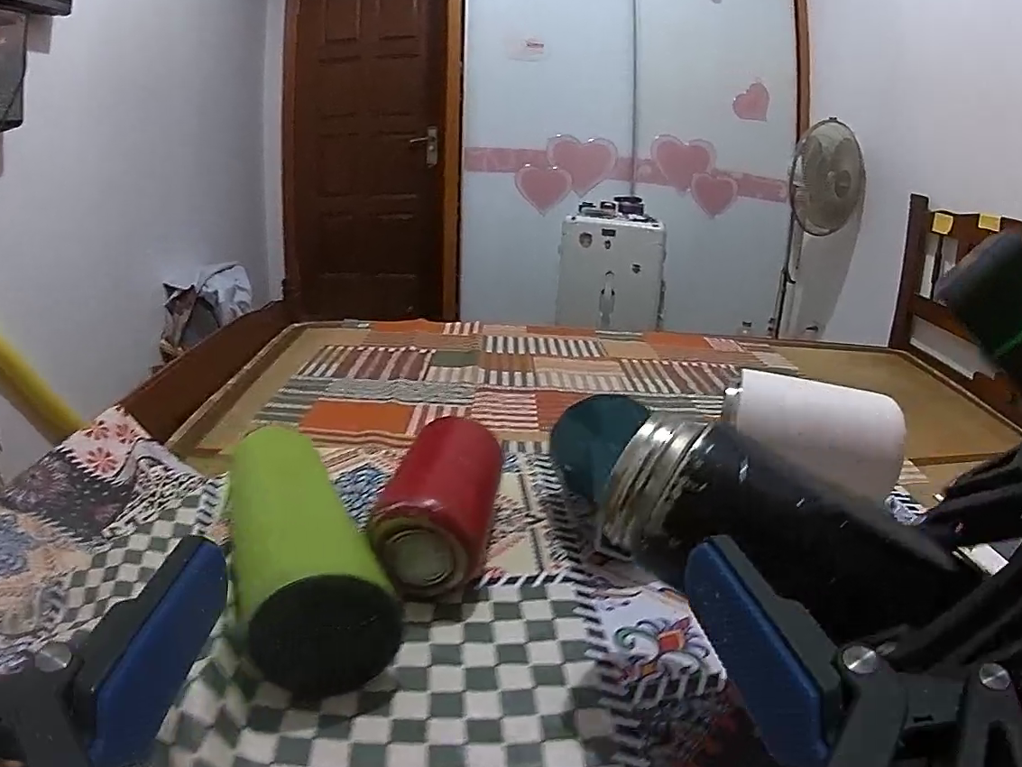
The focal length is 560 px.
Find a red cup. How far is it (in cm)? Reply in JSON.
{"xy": [440, 512], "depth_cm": 25.3}
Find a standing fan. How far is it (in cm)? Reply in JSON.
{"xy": [828, 170], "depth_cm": 151.3}
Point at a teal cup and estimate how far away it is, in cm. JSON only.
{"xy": [588, 442], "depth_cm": 31.8}
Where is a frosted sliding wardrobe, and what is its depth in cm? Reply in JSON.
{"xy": [630, 133], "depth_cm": 202.7}
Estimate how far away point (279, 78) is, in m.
2.524
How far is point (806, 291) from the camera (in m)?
2.081
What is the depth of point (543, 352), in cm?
126.4
